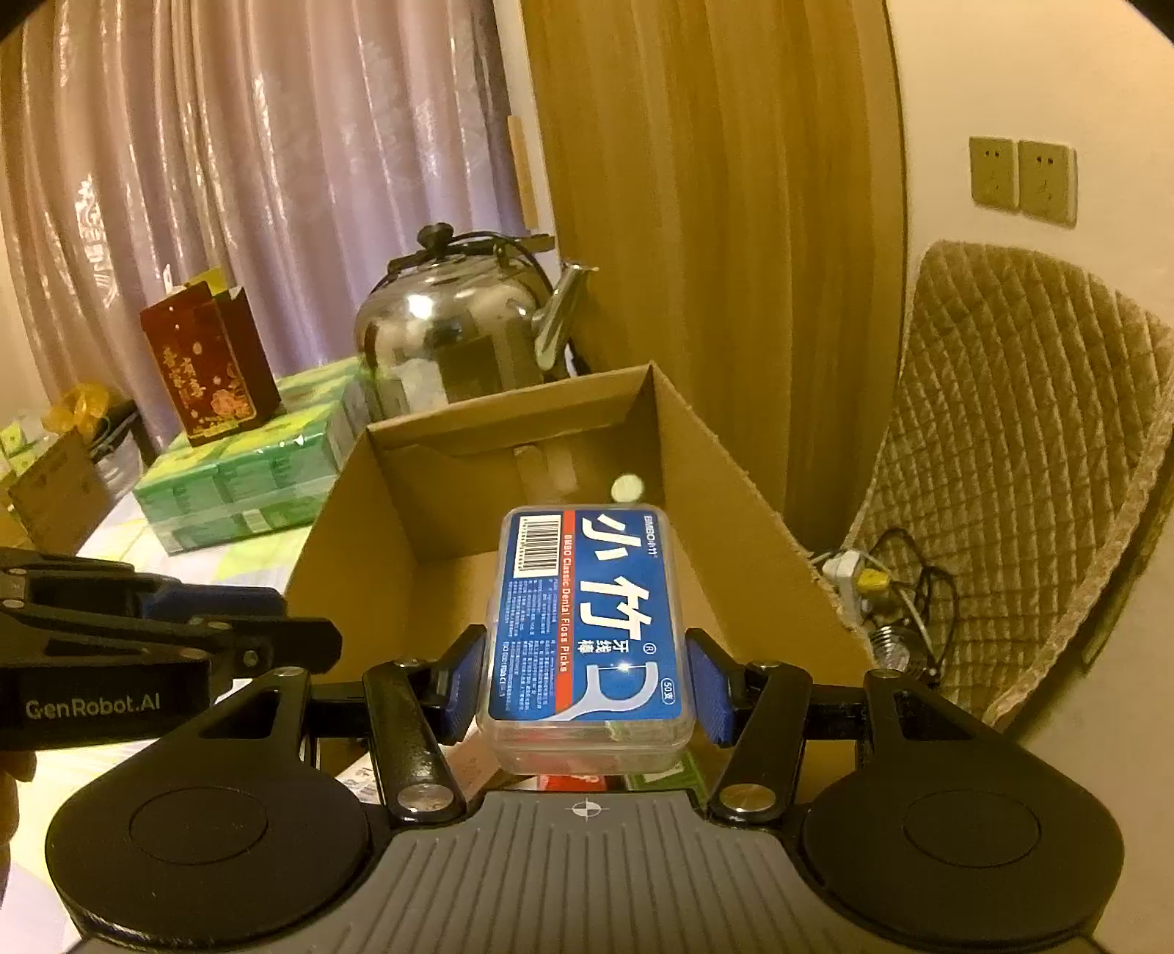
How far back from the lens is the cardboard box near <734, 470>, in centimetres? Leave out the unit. 24.9
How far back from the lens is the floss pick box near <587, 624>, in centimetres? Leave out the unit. 13.6
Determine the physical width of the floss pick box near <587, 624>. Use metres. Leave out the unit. 0.049
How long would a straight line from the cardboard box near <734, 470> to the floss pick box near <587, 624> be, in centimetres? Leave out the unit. 14.1
